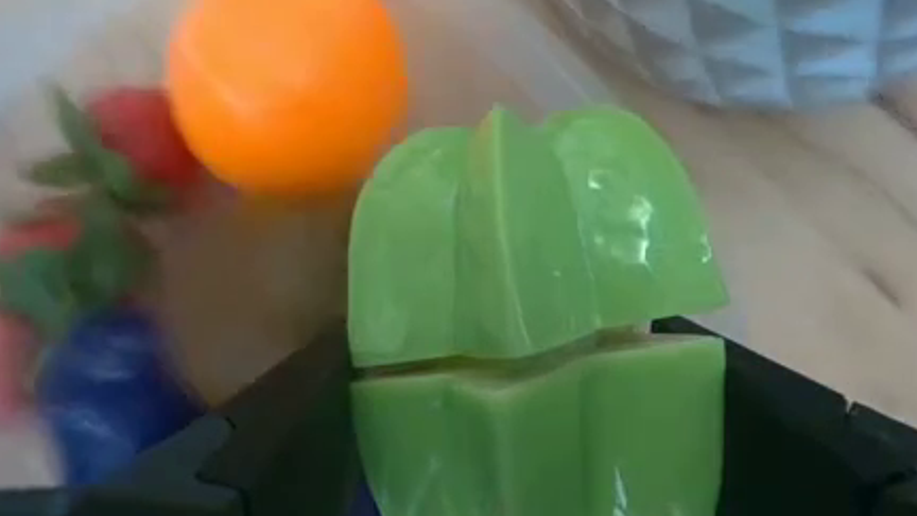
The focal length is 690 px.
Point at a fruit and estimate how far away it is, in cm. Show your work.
Pixel: (287, 81)
Edges: (168, 72), (404, 72)
Size in pixels = 404 - 168 = 236 px
Actual size ≈ 4.9 cm
Distance = focal length · actual size / size in pixels = 690 · 4.9 / 236 = 14.3 cm
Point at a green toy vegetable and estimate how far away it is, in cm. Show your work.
Pixel: (538, 413)
Edges: (353, 355), (722, 355)
Size in pixels = 722 - 353 = 369 px
Actual size ≈ 4.7 cm
Distance = focal length · actual size / size in pixels = 690 · 4.7 / 369 = 8.8 cm
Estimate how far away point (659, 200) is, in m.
0.089
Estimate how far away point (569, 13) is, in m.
0.178
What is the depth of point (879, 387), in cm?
16.2
